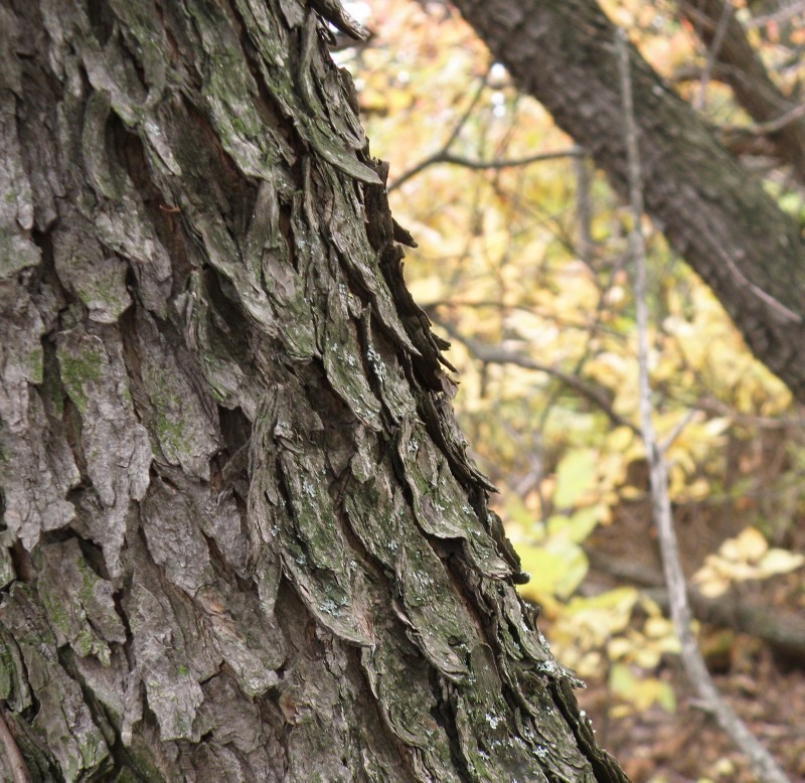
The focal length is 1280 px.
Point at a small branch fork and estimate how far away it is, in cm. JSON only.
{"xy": [476, 163], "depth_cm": 180.7}
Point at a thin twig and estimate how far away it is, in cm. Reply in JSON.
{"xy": [531, 364], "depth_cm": 185.8}
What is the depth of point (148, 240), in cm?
92.4
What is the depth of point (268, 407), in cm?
93.7
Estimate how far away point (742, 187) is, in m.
1.556
